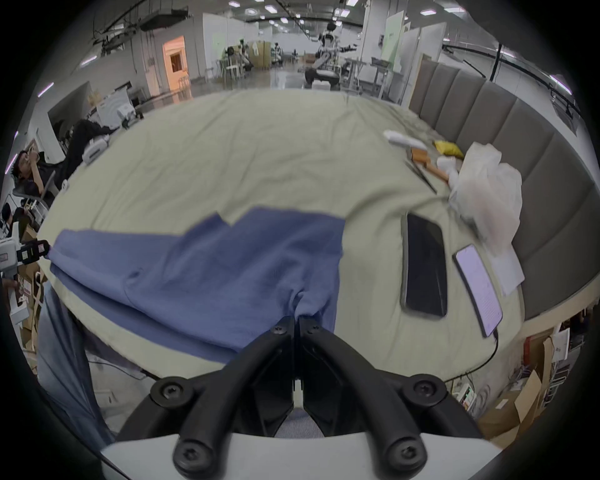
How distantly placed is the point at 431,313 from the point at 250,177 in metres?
0.34

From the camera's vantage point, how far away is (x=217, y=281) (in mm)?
187

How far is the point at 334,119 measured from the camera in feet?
1.49

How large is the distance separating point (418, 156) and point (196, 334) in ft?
1.86

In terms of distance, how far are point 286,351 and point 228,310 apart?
11.7 centimetres

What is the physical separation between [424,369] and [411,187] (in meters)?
0.32

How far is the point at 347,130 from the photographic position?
16.25 inches

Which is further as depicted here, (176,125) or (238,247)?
(176,125)

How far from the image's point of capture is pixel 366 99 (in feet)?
2.21

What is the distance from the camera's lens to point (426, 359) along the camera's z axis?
148 mm

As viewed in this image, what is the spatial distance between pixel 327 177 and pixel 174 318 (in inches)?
12.05

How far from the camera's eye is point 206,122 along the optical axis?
437 millimetres

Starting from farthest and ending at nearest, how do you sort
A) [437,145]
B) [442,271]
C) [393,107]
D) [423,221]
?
[393,107]
[437,145]
[423,221]
[442,271]

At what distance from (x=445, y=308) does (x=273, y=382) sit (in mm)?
242

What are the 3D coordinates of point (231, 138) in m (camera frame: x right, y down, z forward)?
(-0.167, -0.246, 0.365)

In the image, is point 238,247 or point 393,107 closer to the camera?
point 238,247

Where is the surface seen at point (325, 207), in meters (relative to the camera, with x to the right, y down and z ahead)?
(0.037, -0.048, 0.258)

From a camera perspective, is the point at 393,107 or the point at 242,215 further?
the point at 393,107

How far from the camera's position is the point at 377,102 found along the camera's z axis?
659mm

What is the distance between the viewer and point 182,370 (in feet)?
0.43

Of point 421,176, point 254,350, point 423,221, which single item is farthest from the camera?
point 421,176

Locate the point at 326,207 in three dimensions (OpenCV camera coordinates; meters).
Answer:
(0.039, -0.048, 0.258)

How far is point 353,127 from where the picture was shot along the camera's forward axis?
0.43 metres
